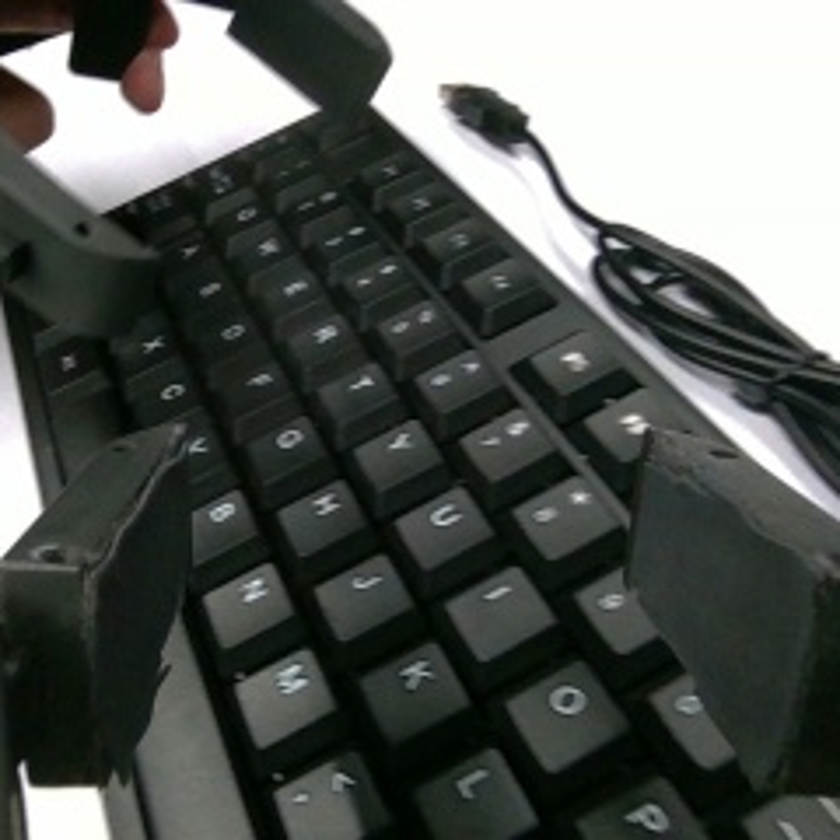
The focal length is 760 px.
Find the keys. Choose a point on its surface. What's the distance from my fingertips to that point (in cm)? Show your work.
Where the fingertips would meet: at (395, 464), depth ≈ 11.2 cm
Keys: at (383, 474), depth ≈ 14.9 cm
Ahead = object depth − fingertip depth = 14.9 − 11.2 = 3.7 cm
Right of the fingertips ≈ 0.1 cm
Down from the fingertips ≈ 0.4 cm
Straight-line distance = √(ahead² + right² + down²) = √(3.7² + 0.1² + 0.4²) = 3.7 cm
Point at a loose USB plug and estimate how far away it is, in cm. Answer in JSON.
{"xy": [488, 106], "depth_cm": 23.9}
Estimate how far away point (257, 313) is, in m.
0.192
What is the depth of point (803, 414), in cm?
15.4
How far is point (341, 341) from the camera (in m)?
0.174
